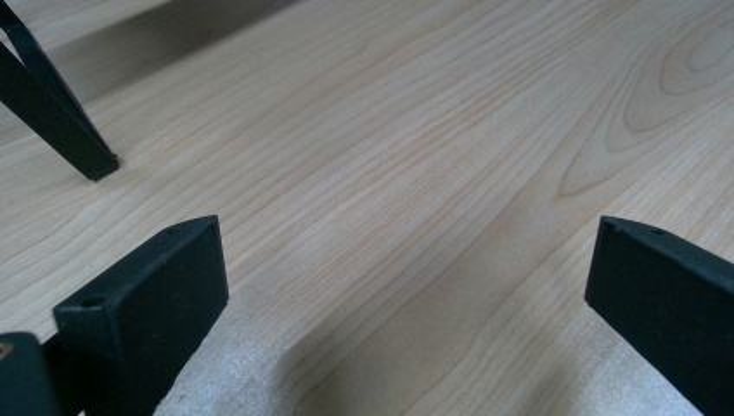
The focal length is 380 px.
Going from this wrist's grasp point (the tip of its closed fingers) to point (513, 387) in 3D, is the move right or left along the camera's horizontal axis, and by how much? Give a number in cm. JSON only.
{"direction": "right", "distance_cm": 4.7}

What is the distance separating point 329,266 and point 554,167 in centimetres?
13.3

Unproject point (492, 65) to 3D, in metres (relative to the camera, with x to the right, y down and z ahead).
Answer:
(0.087, -0.100, 0.260)

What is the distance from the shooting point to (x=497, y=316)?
0.531 feet

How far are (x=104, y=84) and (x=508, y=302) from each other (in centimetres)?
33.1

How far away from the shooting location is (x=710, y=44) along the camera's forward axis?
25.3 centimetres

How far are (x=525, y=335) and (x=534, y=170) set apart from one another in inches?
3.61

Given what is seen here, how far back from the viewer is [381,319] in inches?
6.51

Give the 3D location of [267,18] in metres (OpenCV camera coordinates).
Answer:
(-0.088, -0.168, 0.330)

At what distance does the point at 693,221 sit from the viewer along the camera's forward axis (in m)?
0.179

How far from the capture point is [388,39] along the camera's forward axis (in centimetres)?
29.1

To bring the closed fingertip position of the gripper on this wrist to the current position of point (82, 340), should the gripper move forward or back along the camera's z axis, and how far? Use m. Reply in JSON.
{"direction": "back", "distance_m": 0.056}

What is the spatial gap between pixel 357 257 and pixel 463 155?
0.087m

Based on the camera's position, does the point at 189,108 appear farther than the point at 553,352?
Yes

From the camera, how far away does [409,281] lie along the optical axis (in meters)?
0.175

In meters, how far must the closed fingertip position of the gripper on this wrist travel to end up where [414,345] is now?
0.068

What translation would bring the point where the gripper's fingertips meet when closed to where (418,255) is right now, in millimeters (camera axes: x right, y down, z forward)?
(15, 15, 68)

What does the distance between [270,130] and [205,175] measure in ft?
0.164

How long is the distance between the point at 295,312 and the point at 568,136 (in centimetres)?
18.1

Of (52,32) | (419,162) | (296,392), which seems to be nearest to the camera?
(296,392)

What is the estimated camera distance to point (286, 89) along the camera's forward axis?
0.873 feet

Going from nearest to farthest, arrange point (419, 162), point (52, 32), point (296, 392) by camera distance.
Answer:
point (296, 392) → point (419, 162) → point (52, 32)

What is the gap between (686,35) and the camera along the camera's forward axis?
0.853 ft

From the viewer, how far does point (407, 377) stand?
0.151 meters

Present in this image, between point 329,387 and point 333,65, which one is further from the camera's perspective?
point 333,65

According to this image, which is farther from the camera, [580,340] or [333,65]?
[333,65]

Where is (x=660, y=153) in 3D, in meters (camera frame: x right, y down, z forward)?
(0.161, -0.030, 0.205)
